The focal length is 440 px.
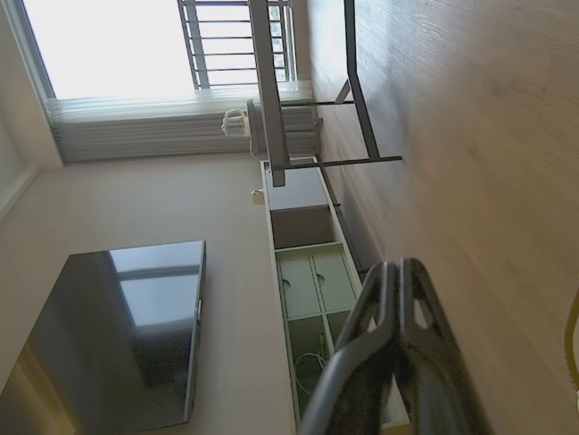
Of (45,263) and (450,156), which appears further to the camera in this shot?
(45,263)

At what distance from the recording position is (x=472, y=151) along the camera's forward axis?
3.216ft

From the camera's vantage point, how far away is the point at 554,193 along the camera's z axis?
0.680 meters

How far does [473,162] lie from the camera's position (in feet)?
3.207

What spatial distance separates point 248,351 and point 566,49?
73.38 inches

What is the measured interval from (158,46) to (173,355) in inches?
98.67

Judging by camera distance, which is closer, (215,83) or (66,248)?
(66,248)

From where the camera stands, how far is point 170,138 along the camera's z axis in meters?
3.796

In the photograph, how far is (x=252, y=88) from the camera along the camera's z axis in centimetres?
381.4

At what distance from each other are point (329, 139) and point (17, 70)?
7.151 feet

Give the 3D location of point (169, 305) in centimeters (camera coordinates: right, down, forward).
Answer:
(-55.5, 41.6, 230.9)

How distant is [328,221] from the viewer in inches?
95.45

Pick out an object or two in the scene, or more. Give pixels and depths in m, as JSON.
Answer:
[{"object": "wall television", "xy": [100, 345], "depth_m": 2.130}]

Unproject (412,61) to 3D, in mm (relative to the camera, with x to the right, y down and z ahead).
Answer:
(382, -494, 1321)

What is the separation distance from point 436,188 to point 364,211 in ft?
3.407

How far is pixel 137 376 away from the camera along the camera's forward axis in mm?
1974

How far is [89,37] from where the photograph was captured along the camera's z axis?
11.618ft

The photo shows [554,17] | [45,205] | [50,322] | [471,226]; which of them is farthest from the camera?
[45,205]
